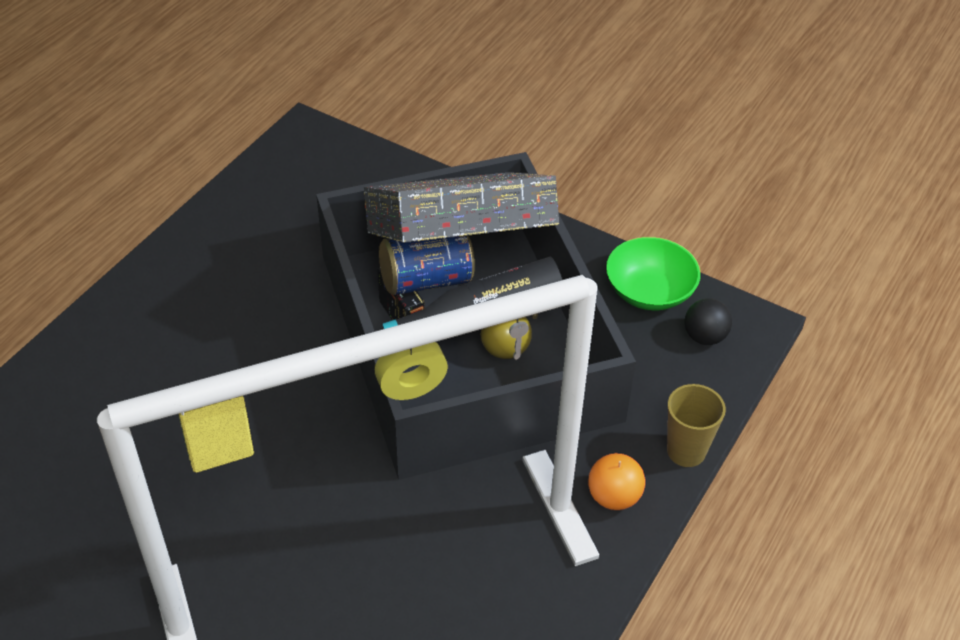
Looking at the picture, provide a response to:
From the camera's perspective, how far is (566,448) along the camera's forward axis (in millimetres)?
1440

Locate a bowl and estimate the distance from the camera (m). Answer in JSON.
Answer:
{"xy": [653, 273], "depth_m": 1.811}

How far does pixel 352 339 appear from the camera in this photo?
119.6 centimetres

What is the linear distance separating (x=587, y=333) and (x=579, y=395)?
0.328 feet

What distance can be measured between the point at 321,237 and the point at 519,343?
1.932ft

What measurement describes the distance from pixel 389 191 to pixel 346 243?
0.761 ft

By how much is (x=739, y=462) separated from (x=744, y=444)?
0.049 meters

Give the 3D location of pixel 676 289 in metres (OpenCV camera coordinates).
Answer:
(0.273, -0.042, 1.789)

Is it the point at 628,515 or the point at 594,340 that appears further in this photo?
the point at 594,340

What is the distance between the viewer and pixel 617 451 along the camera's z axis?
5.283 ft

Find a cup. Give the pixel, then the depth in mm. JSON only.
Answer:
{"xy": [694, 413], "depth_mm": 1595}

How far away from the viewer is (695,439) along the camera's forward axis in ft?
5.055

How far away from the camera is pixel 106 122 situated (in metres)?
3.374

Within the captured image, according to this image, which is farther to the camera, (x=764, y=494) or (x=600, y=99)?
(x=600, y=99)

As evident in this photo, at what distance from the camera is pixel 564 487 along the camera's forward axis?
1497 millimetres

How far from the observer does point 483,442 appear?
61.99 inches

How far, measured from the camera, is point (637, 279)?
1803 mm

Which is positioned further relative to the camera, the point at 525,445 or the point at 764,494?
the point at 764,494

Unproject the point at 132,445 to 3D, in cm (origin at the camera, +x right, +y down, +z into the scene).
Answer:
(-31.6, 11.4, 117.2)
